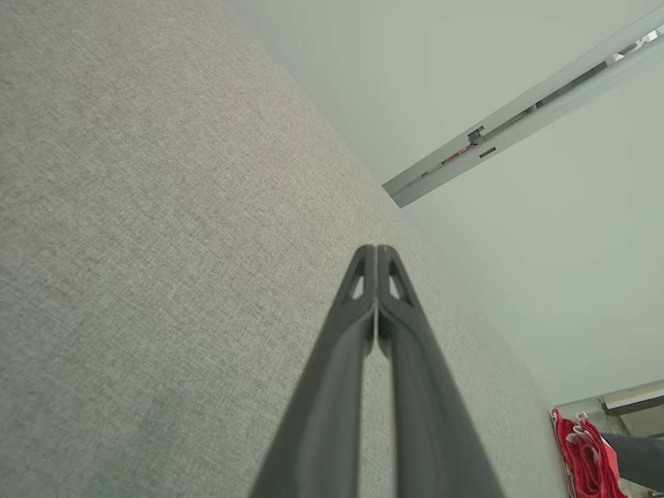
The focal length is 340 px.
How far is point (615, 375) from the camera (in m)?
1.027
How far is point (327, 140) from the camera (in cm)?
38.4
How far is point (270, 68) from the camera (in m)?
0.366
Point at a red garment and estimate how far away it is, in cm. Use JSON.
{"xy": [587, 454], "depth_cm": 51.5}
